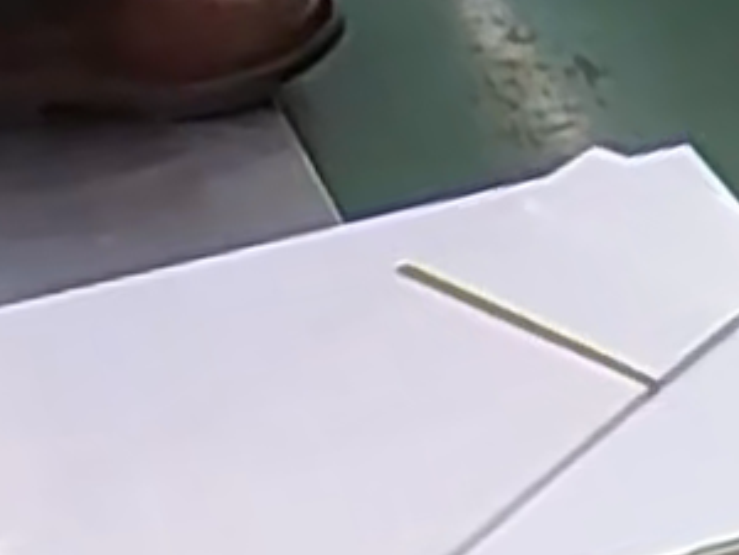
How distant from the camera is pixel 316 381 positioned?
1.984ft

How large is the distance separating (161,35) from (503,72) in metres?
0.232

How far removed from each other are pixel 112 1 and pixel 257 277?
1.857 feet

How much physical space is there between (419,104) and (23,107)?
0.259 meters

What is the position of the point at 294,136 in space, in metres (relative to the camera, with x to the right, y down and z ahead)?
(-0.049, -0.091, 1.224)

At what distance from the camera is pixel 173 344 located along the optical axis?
62.8 cm

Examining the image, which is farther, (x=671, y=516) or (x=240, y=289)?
(x=240, y=289)

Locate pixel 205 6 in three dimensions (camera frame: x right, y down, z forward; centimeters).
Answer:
(-10.4, -17.3, 119.9)

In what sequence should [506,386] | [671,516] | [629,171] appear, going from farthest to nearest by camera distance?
[629,171]
[506,386]
[671,516]

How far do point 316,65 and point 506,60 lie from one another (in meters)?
0.138

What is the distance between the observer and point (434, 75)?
1246 mm

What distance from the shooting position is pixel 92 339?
643 millimetres

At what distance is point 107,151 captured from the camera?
4.007ft

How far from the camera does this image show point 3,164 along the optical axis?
48.65 inches

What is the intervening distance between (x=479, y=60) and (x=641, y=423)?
27.97 inches

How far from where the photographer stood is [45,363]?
0.643 metres

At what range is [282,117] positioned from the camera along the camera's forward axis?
3.954ft

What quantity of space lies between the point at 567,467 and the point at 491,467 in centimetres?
2.3

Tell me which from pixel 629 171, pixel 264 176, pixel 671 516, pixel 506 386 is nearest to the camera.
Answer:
pixel 671 516

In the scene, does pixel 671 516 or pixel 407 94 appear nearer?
pixel 671 516

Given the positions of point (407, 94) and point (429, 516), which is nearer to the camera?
point (429, 516)

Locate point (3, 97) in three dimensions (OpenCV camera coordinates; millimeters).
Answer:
(-236, -116, 1211)

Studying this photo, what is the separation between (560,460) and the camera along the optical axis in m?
0.580
